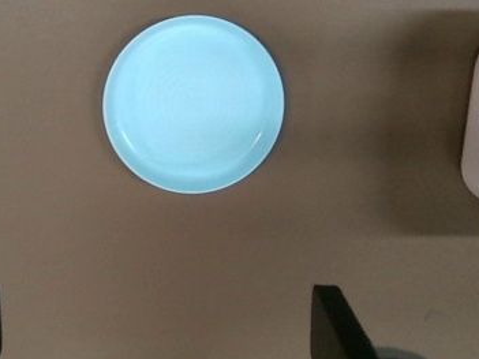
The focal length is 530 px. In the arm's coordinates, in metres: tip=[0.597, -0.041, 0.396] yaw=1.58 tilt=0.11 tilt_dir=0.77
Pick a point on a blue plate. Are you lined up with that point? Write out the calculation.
Blue plate: pixel (194, 92)
Spot straight below the gripper: (149, 110)
Error right in the picture ≈ 0.048 m
Error up in the picture ≈ 0.018 m
Picture right, in the arm's axes = (cos(yaw), sin(yaw)) = (cos(1.58), sin(1.58)) = (-0.009, 1.000)
Picture up, in the arm's axes = (-sin(yaw), cos(yaw)) = (-1.000, -0.009)
Move = error right * picture right + error up * picture up = 0.048 * (-0.009, 1.000) + 0.018 * (-1.000, -0.009) = (-0.018, 0.048) m
New position = tip + move = (0.597, -0.041) + (-0.018, 0.048) = (0.579, 0.007) m
Distance to move = sqrt((-0.018)^2 + 0.048^2) = 0.051 m
Lined up (within 0.02 m)? 0.051 >= 0.02, so no
